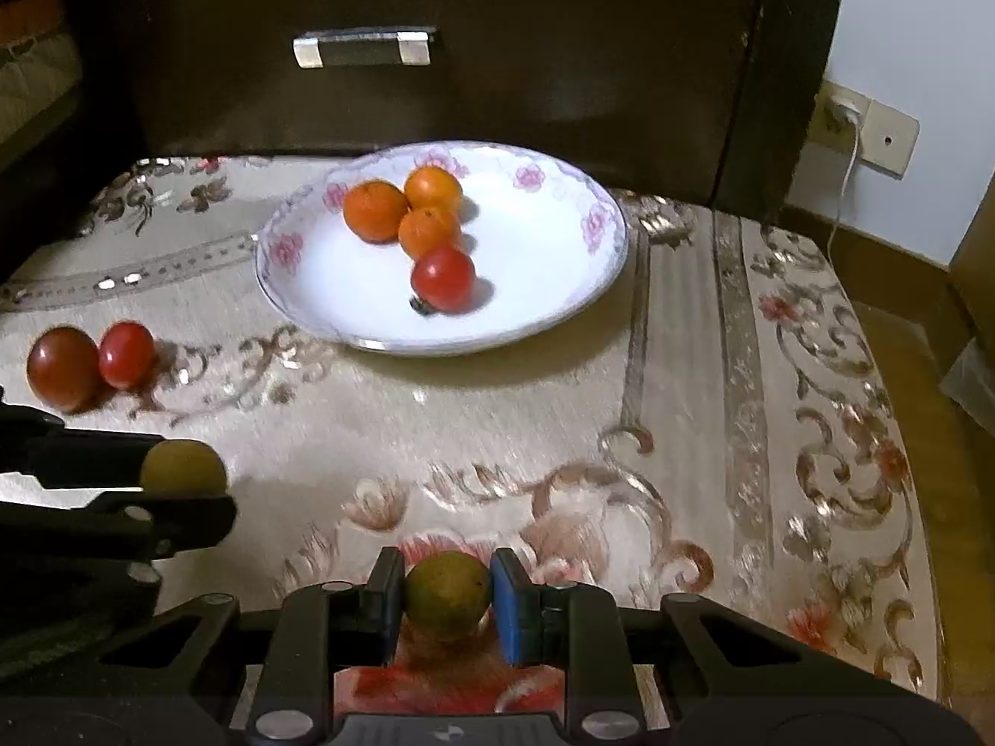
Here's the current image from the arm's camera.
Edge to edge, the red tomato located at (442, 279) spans 1.1 in.
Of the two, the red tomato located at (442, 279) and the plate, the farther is the plate.
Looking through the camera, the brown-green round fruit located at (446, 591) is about 5.0 in away.
